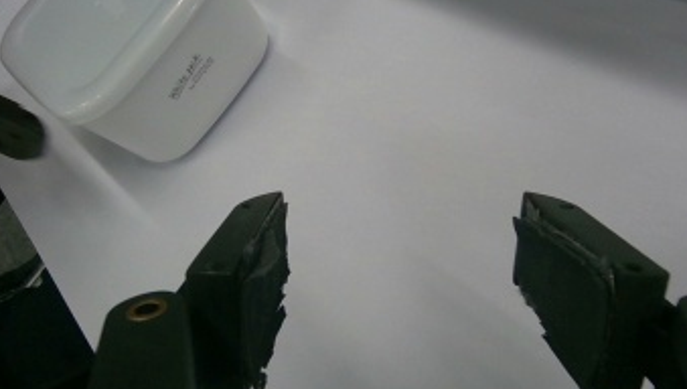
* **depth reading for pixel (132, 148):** 226 millimeters
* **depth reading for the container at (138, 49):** 203 millimeters
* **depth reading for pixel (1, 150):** 218 millimeters
